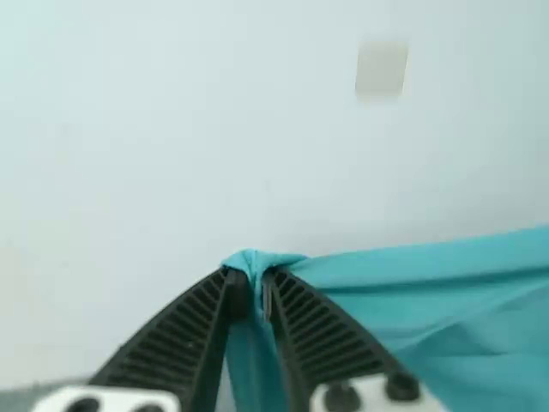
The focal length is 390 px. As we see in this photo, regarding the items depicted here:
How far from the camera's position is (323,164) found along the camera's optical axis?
0.477m

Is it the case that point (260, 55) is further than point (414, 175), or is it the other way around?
point (414, 175)

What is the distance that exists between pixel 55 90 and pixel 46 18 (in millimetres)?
70

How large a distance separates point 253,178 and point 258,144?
0.042 m

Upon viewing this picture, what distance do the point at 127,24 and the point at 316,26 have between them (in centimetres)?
19.7

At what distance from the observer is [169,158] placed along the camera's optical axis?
446mm

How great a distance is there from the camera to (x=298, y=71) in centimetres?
43.0

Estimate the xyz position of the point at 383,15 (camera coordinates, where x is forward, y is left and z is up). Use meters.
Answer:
(0.420, -0.118, 0.206)

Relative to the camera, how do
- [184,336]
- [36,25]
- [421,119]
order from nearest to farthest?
[184,336] < [36,25] < [421,119]

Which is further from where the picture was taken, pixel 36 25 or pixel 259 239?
pixel 259 239

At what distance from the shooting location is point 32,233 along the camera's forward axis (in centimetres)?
45.8

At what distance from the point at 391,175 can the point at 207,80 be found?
0.255 metres

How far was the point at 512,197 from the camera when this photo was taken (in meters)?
0.542

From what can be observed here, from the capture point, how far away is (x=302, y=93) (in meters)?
0.438

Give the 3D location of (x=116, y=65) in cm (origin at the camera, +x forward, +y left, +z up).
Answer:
(40.7, 16.5, 14.8)

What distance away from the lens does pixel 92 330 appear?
0.521 metres

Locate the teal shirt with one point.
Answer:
(413, 292)

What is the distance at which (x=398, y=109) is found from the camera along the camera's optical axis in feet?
1.515
